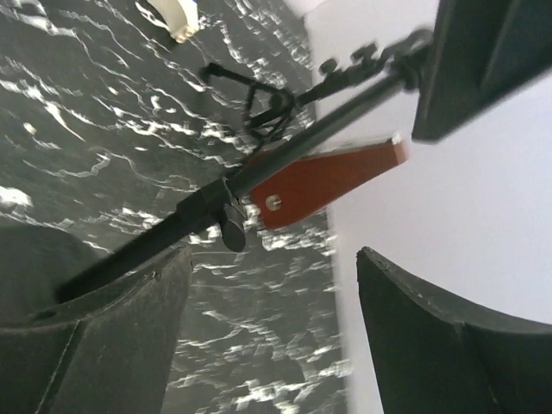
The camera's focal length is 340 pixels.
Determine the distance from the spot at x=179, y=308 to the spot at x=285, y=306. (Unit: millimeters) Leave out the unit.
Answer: 365
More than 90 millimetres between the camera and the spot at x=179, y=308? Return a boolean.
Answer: True
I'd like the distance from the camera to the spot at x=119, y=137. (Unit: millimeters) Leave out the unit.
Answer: 317
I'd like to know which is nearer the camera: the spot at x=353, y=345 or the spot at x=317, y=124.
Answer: spot at x=317, y=124
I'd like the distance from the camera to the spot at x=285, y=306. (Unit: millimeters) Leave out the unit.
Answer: 479
